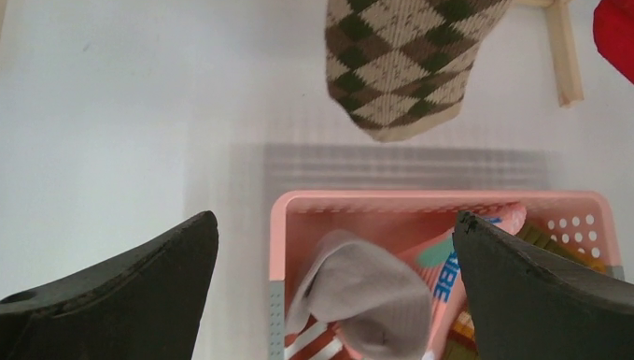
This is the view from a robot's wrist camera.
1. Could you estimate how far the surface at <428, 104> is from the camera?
Estimated at 0.210 m.
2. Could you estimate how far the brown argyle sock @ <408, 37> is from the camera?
Estimated at 0.162 m.
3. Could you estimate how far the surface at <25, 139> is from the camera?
Estimated at 0.363 m.
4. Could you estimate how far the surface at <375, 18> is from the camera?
Estimated at 0.159 m.
